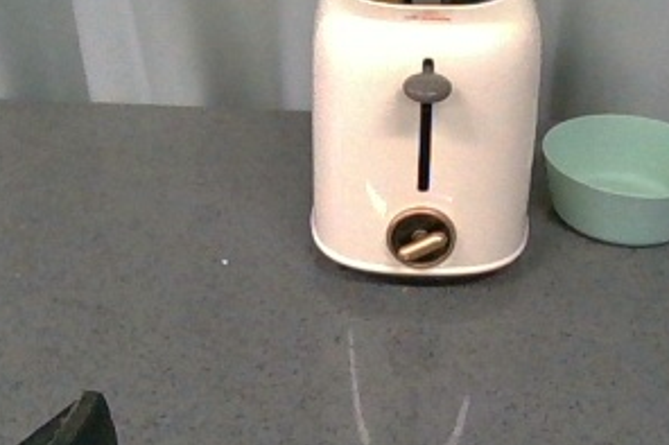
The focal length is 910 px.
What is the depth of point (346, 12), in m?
0.477
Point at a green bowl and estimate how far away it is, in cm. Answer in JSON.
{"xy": [615, 204], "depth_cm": 56.8}
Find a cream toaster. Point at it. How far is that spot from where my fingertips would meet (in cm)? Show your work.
Where the fingertips would meet: pixel (464, 431), depth ~ 10.2 cm
Cream toaster: pixel (423, 82), depth ~ 45.3 cm
Ahead = object depth - fingertip depth = 45.3 - 10.2 = 35.1 cm
Right of the fingertips ~ 1.0 cm
Down from the fingertips ~ -10.1 cm
Total distance = sqrt(ahead**2 + right**2 + down**2) = sqrt(35.1**2 + 1.0**2 + (-10.1)**2) = 36.5 cm
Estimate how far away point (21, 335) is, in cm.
50.6
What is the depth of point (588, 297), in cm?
54.7
